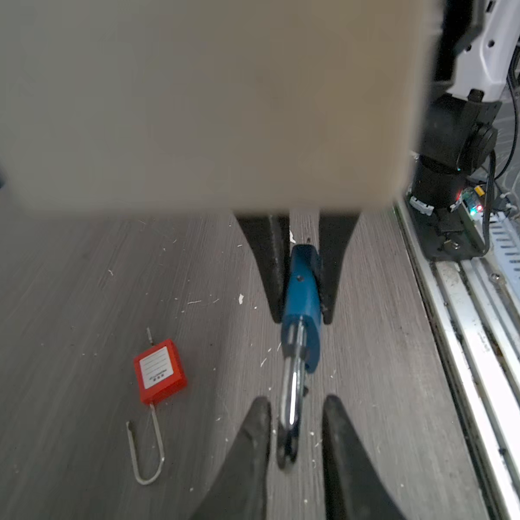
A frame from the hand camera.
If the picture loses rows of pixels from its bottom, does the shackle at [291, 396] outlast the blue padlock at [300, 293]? No.
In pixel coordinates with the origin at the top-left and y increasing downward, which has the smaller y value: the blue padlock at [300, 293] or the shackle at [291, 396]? The blue padlock.
